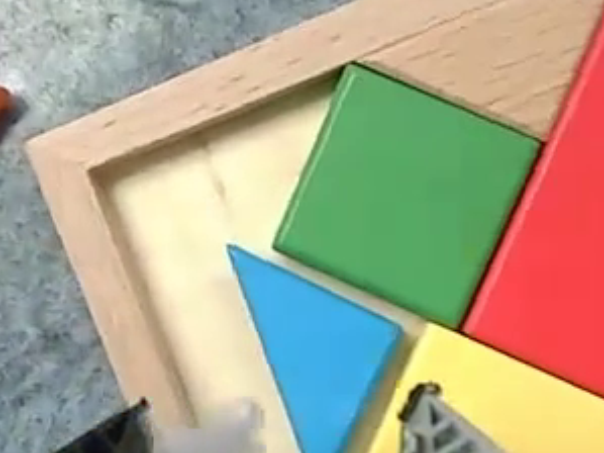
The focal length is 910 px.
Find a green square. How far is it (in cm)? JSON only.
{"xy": [411, 183], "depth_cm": 15.7}
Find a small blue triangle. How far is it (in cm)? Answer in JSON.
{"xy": [330, 348], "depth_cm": 16.2}
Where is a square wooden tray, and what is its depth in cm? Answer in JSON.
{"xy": [186, 168], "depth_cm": 17.1}
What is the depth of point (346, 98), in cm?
15.8
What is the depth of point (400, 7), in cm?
15.7
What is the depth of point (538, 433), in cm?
15.7
